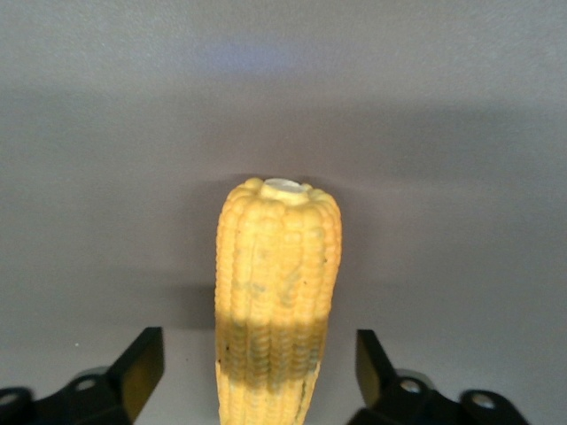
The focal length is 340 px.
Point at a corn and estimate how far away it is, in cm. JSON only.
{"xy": [278, 234], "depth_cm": 11.7}
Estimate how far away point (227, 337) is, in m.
0.14
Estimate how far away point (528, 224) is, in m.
0.16
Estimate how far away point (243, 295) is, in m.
0.12
